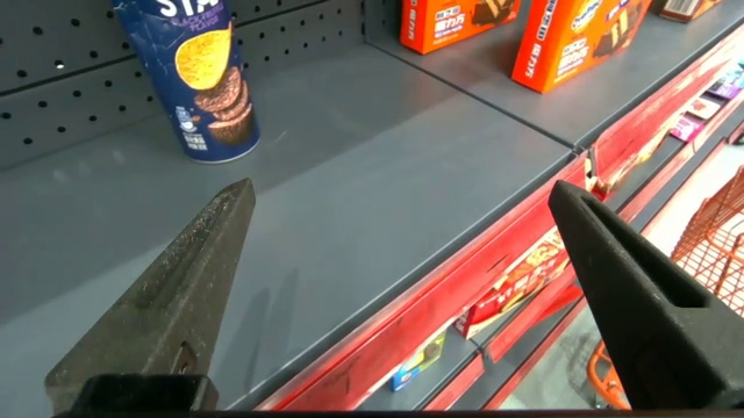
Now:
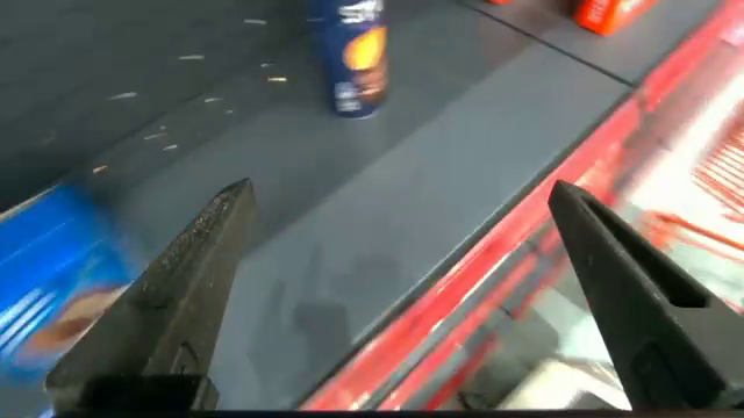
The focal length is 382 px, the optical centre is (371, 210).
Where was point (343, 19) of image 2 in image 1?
[161, 8]
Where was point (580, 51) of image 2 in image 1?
[512, 106]
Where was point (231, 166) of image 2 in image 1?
[26, 204]
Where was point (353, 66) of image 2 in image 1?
[190, 82]
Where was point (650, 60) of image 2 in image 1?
[595, 121]
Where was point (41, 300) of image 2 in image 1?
out of view
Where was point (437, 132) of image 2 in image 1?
[313, 183]
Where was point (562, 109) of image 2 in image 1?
[481, 166]
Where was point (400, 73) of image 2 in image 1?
[291, 115]
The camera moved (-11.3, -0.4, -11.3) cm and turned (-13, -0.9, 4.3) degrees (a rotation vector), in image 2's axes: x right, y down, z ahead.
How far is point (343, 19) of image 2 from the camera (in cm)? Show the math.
Match in image 1: (161, 8)
Lens distortion: small
With the camera's turn undone = (161, 8) rotated by (13, 0.9, -4.3) degrees = (115, -97)
Shift in x = 115 - 343 = -228 px
Pixels from centre = 115 - 371 = -256 px
Depth = (focal length * move right - pixels from centre * move ahead) / shift = (382 * (-11.3) - (-256) * (-11.3)) / (-228) = (-4316.6 - 2892.8) / (-228) = -7209.4 / (-228) = 31.6 cm
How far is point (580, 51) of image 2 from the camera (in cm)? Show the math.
Match in image 1: (512, 106)
Lens distortion: small
With the camera's turn undone = (512, 106) rotated by (13, 0.9, -4.3) degrees = (521, -8)
Shift in x = 521 - 580 = -59 px
Pixels from centre = 521 - 371 = 150 px
Depth = (focal length * move right - pixels from centre * move ahead) / shift = (382 * (-11.3) - 150 * (-11.3)) / (-59) = (-4316.6 - (-1695)) / (-59) = -2621.6 / (-59) = 44.4 cm
